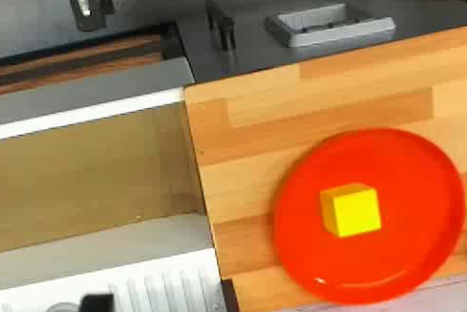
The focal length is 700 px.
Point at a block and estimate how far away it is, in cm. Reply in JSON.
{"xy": [349, 202], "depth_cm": 67.0}
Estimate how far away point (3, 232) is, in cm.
77.7
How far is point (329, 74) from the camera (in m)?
0.644
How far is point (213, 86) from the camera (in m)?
0.644
